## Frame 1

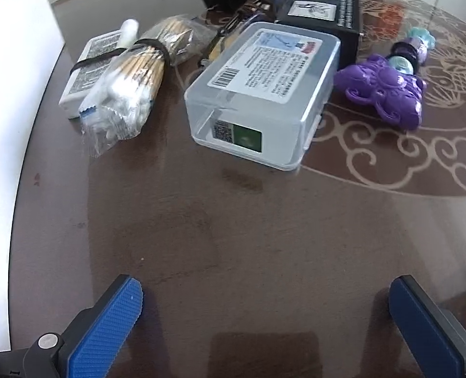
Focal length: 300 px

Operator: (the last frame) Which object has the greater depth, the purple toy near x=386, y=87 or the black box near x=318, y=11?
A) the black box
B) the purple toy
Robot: A
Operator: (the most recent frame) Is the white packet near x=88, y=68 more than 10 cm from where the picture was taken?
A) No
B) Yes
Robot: B
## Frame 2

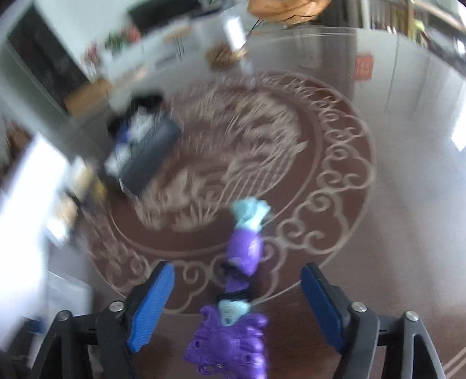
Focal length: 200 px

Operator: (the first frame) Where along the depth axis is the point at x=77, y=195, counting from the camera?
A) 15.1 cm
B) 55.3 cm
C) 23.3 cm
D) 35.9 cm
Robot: A
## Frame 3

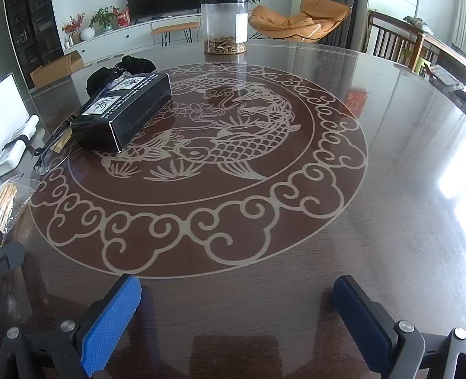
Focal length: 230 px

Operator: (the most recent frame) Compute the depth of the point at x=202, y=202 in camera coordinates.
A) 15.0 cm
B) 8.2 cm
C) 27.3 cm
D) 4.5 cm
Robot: A
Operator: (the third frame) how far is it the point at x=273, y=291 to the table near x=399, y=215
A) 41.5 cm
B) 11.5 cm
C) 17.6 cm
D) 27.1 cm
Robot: B
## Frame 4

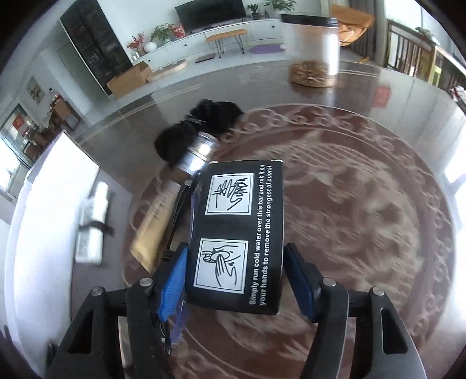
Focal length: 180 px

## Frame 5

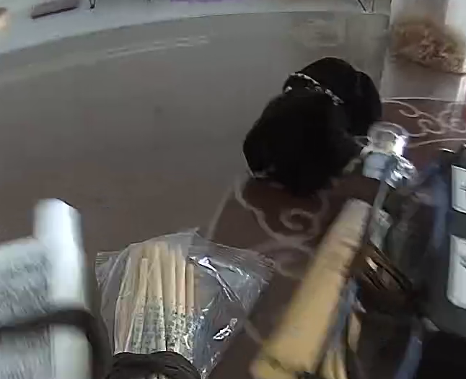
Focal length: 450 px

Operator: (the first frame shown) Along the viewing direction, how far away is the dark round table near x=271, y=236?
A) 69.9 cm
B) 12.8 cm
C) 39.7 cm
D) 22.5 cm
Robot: B
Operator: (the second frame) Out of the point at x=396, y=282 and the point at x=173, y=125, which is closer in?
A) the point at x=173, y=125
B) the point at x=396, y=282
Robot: B
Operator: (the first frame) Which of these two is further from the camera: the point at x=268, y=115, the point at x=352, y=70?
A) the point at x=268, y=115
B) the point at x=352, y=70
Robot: B
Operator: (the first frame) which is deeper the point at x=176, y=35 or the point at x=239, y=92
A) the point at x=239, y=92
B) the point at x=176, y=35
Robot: B
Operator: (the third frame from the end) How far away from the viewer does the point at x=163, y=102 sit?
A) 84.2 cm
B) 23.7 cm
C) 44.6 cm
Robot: B
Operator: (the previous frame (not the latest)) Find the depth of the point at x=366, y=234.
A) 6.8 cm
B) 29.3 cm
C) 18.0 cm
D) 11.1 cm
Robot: D
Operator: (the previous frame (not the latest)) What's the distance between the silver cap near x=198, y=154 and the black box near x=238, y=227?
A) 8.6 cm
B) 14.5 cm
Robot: A
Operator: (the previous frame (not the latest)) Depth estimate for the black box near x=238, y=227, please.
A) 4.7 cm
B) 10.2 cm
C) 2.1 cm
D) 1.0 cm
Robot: B
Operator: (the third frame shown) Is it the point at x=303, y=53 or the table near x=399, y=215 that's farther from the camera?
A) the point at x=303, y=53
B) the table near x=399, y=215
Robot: A
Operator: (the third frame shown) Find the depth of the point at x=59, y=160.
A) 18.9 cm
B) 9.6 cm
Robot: A
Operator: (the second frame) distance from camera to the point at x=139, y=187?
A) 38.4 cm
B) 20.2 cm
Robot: B
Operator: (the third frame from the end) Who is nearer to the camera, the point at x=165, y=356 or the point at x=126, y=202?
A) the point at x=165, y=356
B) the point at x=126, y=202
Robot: A
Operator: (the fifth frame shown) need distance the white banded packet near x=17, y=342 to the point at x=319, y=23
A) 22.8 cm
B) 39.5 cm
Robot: B
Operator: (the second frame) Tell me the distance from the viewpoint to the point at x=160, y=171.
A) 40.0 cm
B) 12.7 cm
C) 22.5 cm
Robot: C
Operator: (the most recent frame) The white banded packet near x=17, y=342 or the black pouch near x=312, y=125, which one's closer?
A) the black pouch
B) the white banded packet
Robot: B
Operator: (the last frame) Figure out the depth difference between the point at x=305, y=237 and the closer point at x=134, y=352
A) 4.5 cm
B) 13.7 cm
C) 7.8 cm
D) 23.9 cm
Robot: C
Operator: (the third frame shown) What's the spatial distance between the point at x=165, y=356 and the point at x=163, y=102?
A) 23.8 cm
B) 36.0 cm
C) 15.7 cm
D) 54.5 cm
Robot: A
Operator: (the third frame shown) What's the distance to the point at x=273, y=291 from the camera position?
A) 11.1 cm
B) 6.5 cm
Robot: A
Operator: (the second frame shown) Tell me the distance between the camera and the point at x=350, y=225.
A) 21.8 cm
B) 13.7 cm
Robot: B
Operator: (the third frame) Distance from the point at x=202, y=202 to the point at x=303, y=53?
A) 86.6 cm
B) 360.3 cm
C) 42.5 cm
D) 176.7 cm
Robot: C
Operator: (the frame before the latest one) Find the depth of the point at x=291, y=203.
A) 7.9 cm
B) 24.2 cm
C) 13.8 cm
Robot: C
